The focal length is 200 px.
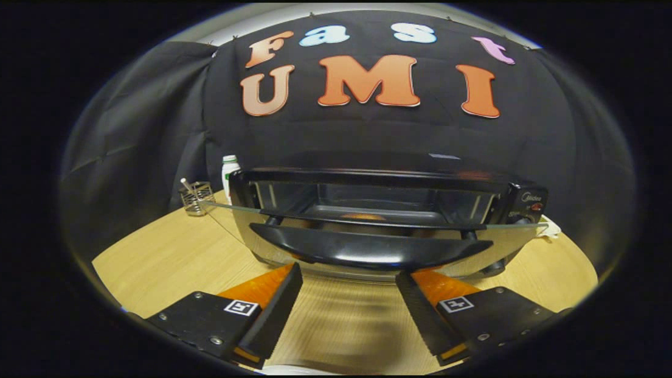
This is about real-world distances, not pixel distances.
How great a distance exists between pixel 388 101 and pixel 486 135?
1.377ft

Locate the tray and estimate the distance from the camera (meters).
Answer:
(373,213), 0.346 meters

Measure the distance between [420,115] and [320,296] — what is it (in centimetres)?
72.1

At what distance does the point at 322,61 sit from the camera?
656 millimetres

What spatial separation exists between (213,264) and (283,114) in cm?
73.4

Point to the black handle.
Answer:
(370, 247)

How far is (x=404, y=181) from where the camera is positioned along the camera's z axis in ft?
0.577

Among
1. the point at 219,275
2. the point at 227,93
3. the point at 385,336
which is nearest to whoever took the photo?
the point at 385,336

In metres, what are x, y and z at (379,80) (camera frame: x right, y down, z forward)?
(0.158, -0.475, 0.638)

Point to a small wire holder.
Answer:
(196,197)

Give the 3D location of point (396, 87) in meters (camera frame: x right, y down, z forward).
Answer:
(0.221, -0.442, 0.631)

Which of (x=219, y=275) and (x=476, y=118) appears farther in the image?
(x=476, y=118)

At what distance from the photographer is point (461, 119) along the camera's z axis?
60.0 cm

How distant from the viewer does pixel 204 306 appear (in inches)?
2.43

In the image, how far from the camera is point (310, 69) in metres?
0.683

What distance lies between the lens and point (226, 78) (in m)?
0.769

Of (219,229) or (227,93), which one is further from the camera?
(227,93)

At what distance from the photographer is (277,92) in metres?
0.759

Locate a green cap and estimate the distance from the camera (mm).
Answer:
(230, 159), 455 mm

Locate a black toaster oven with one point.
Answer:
[519,198]

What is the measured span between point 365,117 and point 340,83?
0.193 meters

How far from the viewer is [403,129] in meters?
0.693
